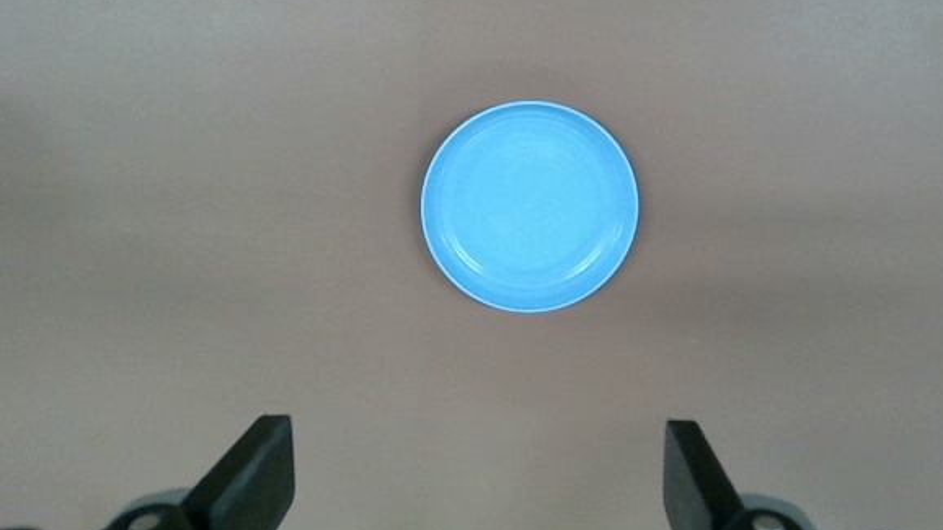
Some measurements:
depth from camera for the ringed light-blue plate located at 531,189
[mm] Return JSON. -> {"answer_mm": 592}
Is the ringed light-blue plate located at 531,189 on the gripper's line, within 40 millimeters? Return JSON. -> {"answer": true}
